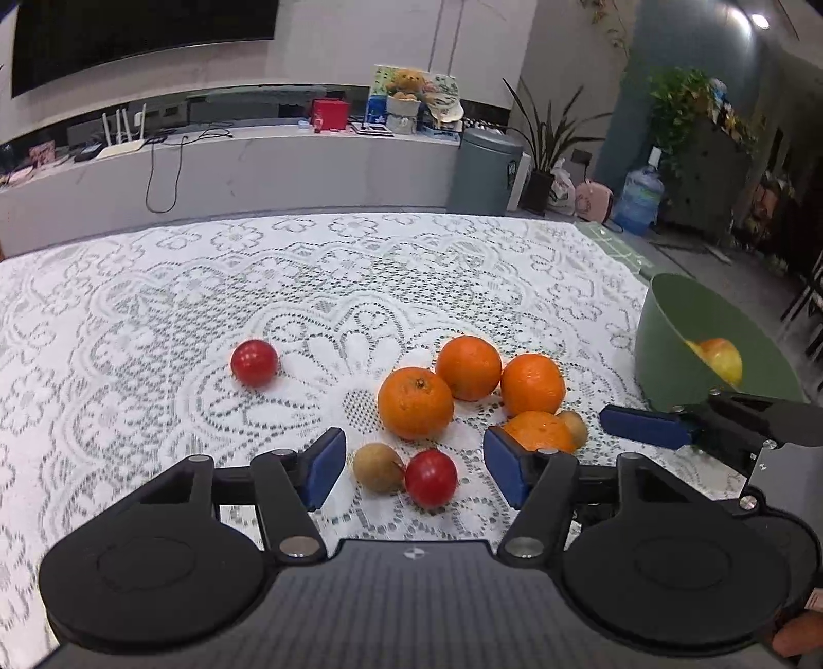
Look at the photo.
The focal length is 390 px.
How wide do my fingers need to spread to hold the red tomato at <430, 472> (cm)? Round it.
3 cm
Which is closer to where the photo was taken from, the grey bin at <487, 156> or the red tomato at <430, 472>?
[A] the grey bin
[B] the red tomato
[B]
